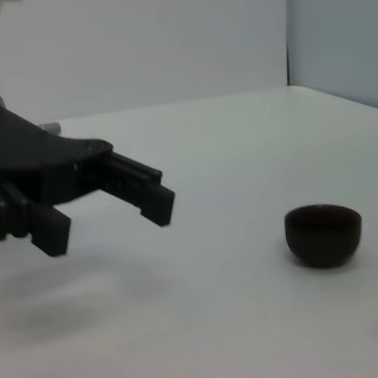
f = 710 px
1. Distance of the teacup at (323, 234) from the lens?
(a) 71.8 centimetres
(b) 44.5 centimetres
(b) 44.5 centimetres
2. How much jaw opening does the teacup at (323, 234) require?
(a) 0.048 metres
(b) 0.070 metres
(a) 0.048 metres
